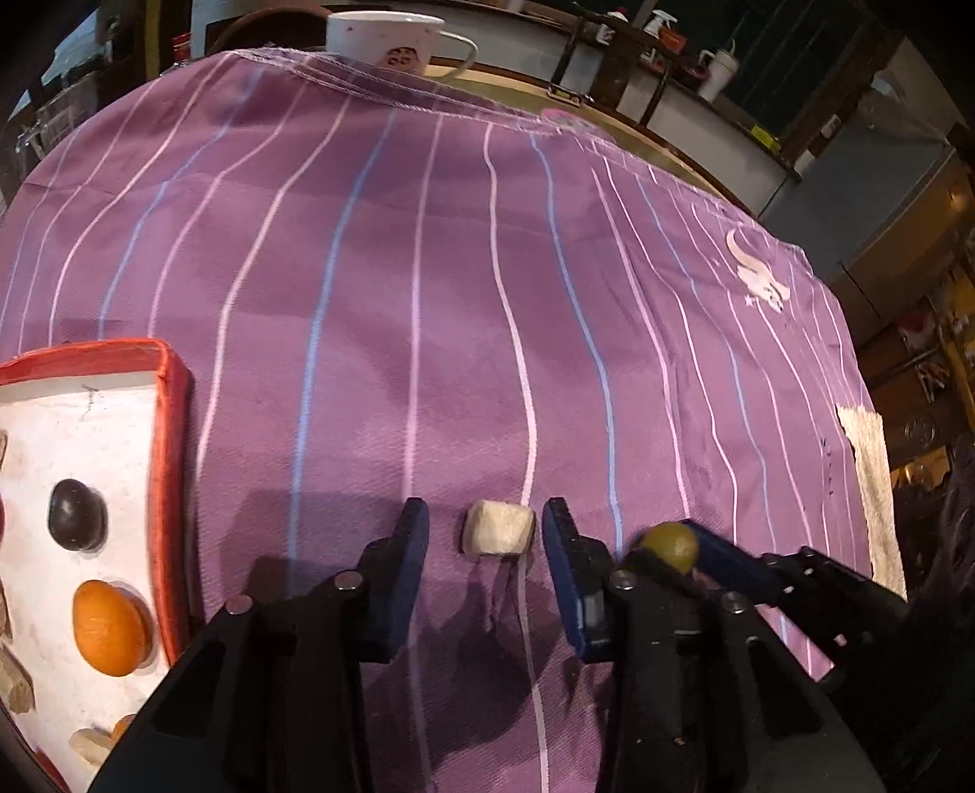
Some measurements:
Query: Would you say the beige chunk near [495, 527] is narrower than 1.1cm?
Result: No
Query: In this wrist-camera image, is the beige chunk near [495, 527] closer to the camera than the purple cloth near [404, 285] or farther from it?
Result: Closer
